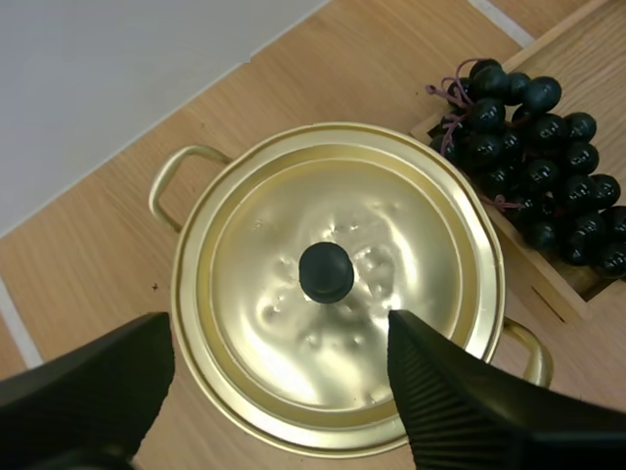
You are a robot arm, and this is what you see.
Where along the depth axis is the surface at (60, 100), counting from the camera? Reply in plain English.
The surface at (60, 100) is at a depth of 34.0 cm.
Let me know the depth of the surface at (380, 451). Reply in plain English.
The surface at (380, 451) is at a depth of 17.6 cm.
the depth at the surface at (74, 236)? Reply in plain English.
The surface at (74, 236) sits 30.5 cm from the camera.
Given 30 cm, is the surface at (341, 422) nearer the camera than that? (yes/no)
yes
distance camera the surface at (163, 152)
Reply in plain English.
Along the camera's viewing axis, the surface at (163, 152) is 31.3 cm out.
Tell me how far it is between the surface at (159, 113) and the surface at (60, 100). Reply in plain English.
The distance separating the surface at (159, 113) and the surface at (60, 100) is roughly 10.2 cm.
